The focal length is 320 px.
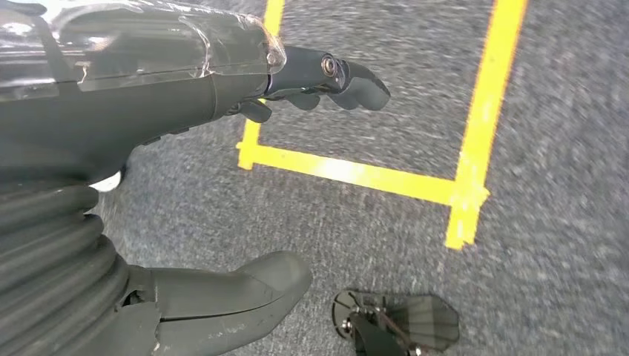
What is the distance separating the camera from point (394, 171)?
56.0 centimetres

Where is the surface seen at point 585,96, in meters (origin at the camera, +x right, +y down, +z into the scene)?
(0.389, -0.114, 0.455)

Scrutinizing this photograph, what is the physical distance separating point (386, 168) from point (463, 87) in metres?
0.183

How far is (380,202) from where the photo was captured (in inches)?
22.28

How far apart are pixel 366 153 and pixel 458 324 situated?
0.316 metres

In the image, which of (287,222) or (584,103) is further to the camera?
(287,222)

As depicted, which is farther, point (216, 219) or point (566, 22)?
point (216, 219)

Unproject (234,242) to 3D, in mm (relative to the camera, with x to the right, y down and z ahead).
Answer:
(-174, 145, 690)

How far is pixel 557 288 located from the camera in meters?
0.451

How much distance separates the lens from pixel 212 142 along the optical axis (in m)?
0.741

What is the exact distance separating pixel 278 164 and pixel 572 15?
0.538m

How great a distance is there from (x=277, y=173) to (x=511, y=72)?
0.447m

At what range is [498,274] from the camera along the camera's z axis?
482 millimetres

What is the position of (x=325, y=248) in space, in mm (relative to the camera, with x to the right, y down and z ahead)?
(22, 136, 601)

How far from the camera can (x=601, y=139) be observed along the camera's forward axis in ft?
1.456

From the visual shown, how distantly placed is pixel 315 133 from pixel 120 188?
1.942 feet

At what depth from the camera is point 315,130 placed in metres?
0.631

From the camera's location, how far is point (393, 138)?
0.566 m

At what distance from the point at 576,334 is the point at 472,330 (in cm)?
13.0

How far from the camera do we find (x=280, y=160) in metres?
0.658
